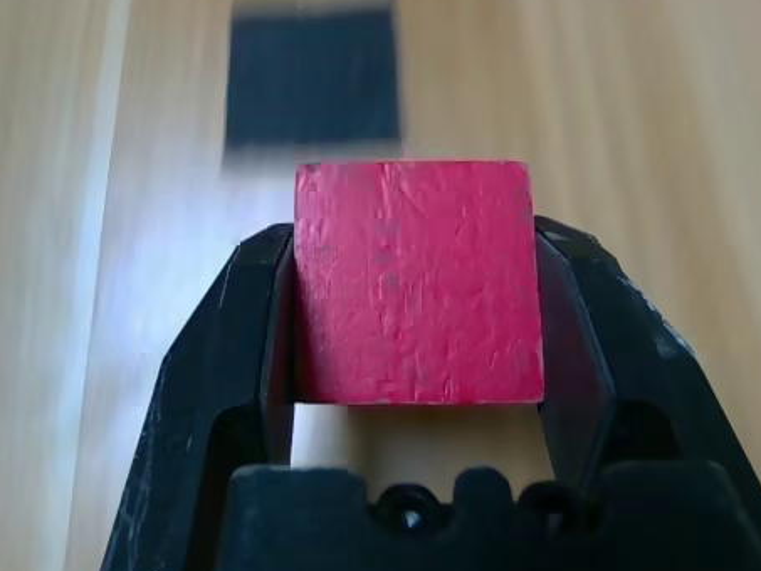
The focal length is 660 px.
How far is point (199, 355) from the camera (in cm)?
8.8
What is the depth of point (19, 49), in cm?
20.0
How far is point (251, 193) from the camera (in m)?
0.18
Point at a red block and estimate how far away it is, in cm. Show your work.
Position in the image: (414, 282)
Opposite edges: (419, 160), (419, 403)
Apparent size = 403 - 160 = 243 px
True size ≈ 4.1 cm
Distance = focal length * true size / apparent size = 660 * 4.1 / 243 = 11.1 cm
